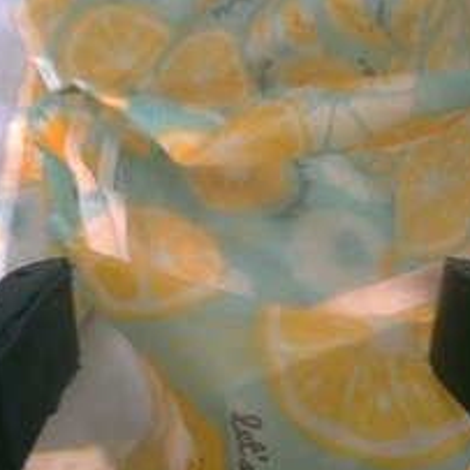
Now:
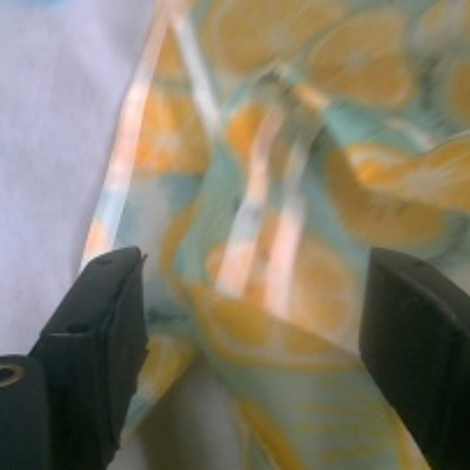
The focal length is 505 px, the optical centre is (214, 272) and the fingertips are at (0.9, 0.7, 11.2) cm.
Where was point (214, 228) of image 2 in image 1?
[69, 209]
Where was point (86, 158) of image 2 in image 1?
out of view
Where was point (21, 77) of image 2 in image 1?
out of view
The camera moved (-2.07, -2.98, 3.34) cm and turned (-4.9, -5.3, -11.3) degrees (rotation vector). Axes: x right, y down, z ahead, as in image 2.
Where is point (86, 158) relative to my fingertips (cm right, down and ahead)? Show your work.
Match in image 1: out of view, so can't triangulate
Depth by eye ≈ 15.8 cm
Right of the camera = (x − centre x) × depth / focal length = (86 − 214) × 15.8 / 505 = -4.0 cm
Down from the camera = (y − centre y) × depth / focal length = (158 − 272) × 15.8 / 505 = -3.6 cm
Offset = (right, down, depth) − fingertips = (-4.0, -3.6, 15.8) − (0.9, 0.7, 11.2) = (-4.9, -4.3, 4.6) cm
Between the fingers? no
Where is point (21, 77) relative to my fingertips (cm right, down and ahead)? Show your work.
Match in image 1: out of view, so can't triangulate
Depth by eye ≈ 16.7 cm
Right of the camera = (x − centre x) × depth / focal length = (21 − 214) × 16.7 / 505 = -6.4 cm
Down from the camera = (y − centre y) × depth / focal length = (77 − 272) × 16.7 / 505 = -6.4 cm
Offset = (right, down, depth) − fingertips = (-6.4, -6.4, 16.7) − (0.9, 0.7, 11.2) = (-7.3, -7.1, 5.5) cm
Between the fingers? no
